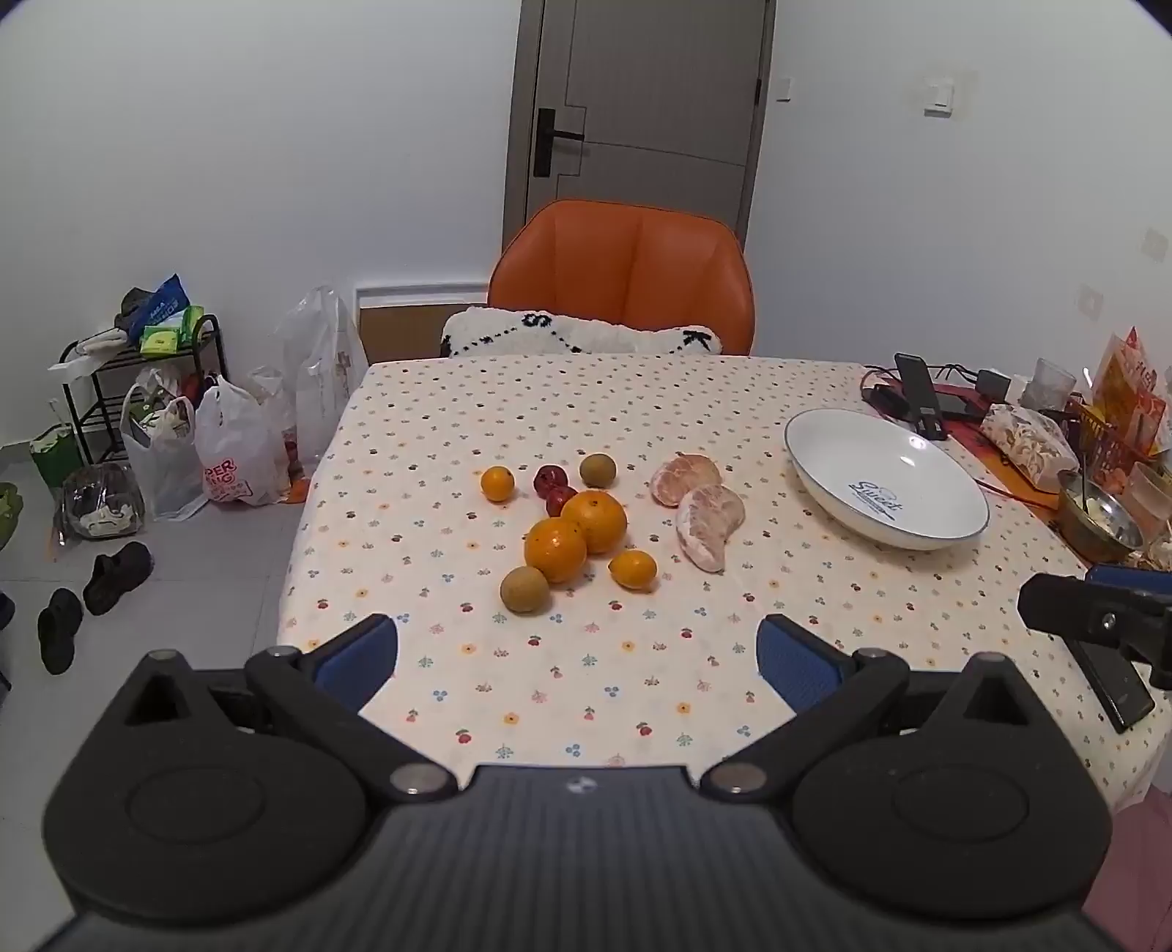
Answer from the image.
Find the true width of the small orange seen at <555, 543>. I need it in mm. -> That'd be about 38 mm.
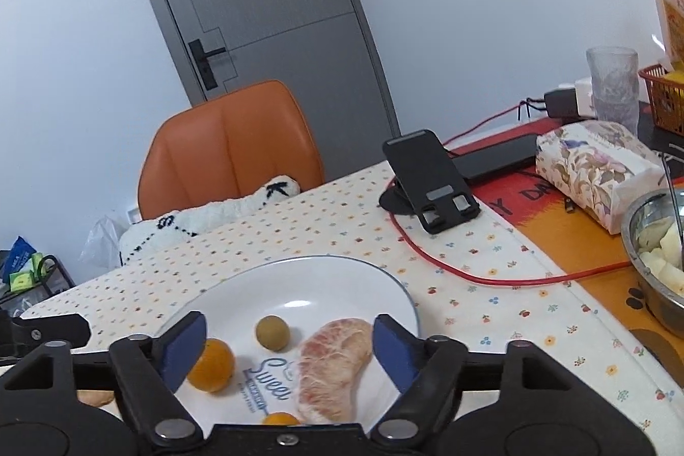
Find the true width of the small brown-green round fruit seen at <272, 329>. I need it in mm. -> That'd be about 27 mm.
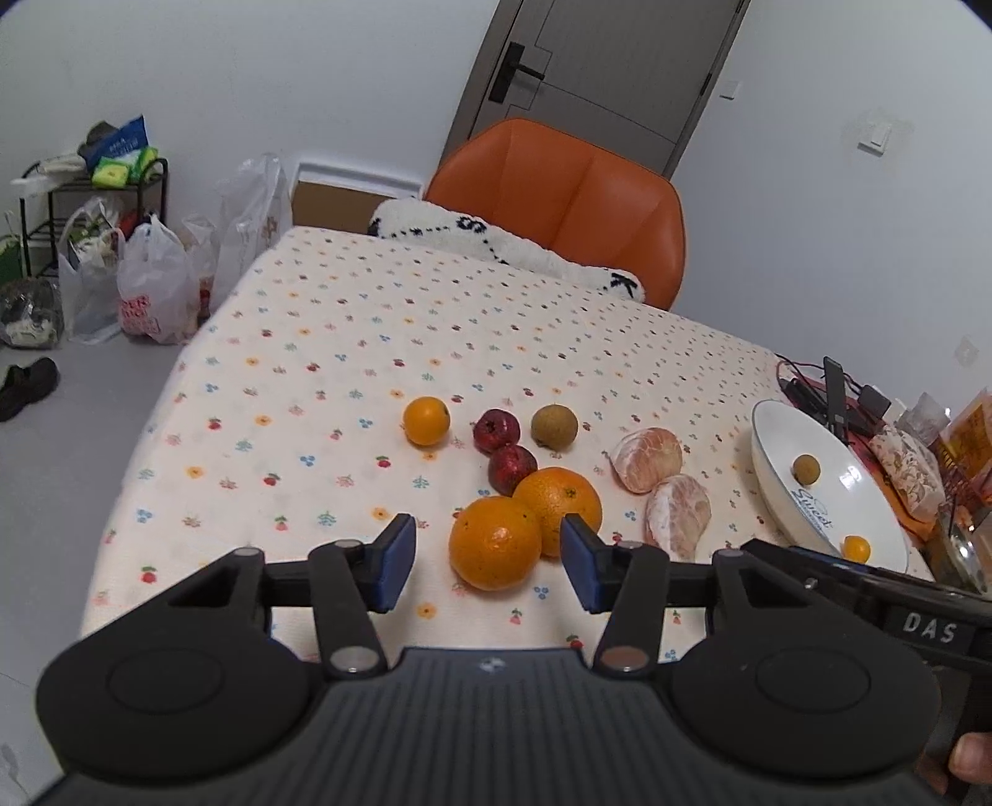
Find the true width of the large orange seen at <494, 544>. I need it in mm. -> That'd be about 37 mm.
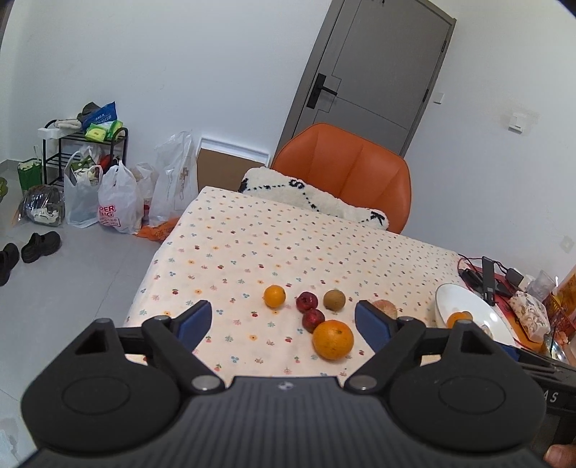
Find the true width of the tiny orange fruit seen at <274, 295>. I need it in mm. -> That'd be about 24 mm.
